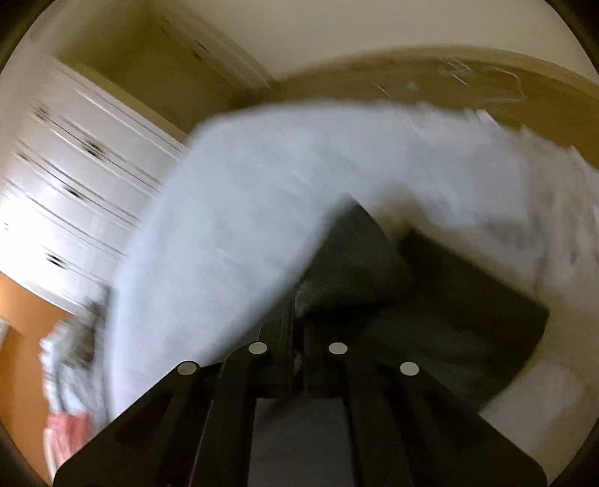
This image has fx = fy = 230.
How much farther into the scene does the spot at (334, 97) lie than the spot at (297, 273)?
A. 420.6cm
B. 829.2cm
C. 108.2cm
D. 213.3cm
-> C.
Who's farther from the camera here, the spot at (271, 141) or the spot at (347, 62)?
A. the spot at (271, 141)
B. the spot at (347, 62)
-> B.
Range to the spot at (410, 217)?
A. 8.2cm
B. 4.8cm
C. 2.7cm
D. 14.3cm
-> D.
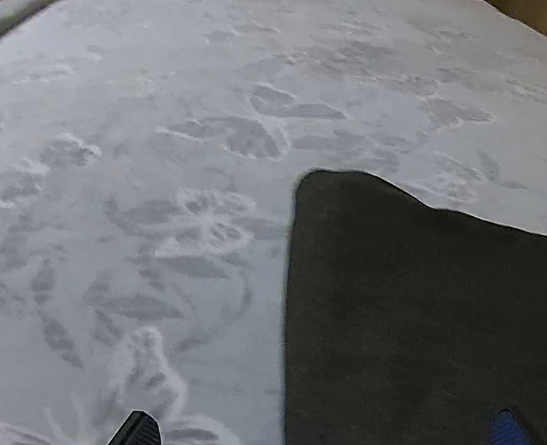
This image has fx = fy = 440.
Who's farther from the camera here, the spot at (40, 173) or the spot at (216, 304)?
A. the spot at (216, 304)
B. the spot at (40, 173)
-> B.
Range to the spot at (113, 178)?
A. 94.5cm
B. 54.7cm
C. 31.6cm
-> C.
